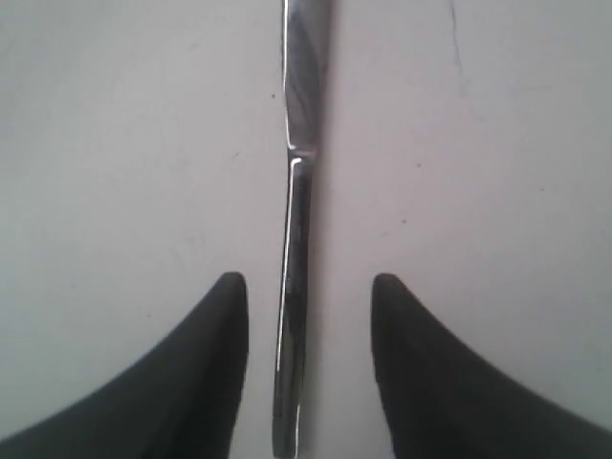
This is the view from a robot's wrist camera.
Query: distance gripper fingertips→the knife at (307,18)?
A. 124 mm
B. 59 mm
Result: A. 124 mm
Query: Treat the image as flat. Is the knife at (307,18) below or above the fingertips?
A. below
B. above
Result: B. above
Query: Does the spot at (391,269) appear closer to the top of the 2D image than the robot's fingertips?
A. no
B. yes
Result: B. yes
